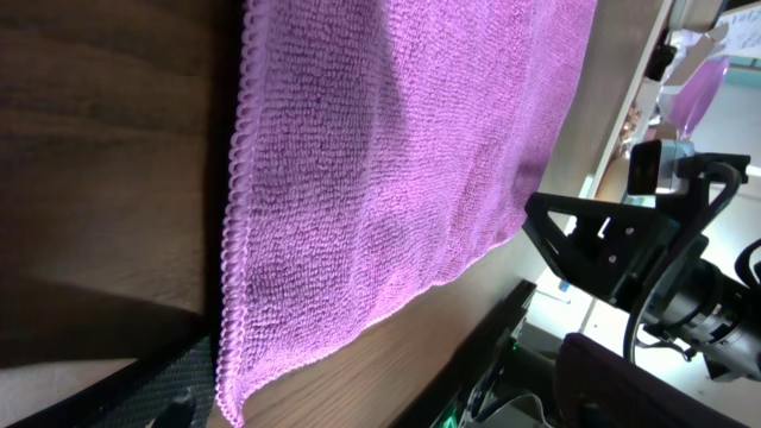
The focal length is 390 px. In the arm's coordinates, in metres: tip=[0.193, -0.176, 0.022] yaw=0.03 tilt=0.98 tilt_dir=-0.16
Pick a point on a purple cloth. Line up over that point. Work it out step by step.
Purple cloth: pixel (408, 93)
Where the gripper would land: (308, 308)
Offset right in the image ≈ 0.056 m
Offset up in the image ≈ 0.043 m
Image right, in the arm's axes = (cos(yaw), sin(yaw)) = (cos(0.03), sin(0.03)) = (1.000, 0.030)
Image up, in the arm's axes = (-sin(yaw), cos(yaw)) = (-0.030, 1.000)
Move = offset right × image right + offset up × image up = 0.056 × (1.000, 0.030) + 0.043 × (-0.030, 1.000) = (0.055, 0.045) m
Target = tip + move = (0.193, -0.176) + (0.055, 0.045) = (0.248, -0.131) m
Distance to move = √(0.055² + 0.045²) = 0.071 m
Lined up to begin with (within 0.02 m)? 0.071 ≥ 0.02, so no
